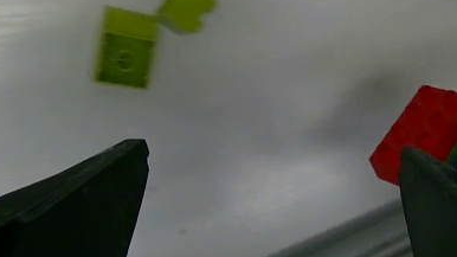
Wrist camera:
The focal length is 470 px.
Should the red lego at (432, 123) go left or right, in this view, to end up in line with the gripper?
Left.
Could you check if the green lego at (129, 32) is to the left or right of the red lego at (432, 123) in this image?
Left.
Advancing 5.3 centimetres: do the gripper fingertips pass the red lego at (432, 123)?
Nope.
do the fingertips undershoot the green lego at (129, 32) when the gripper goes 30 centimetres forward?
Nope.
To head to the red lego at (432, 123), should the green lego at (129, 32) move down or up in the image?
Down.
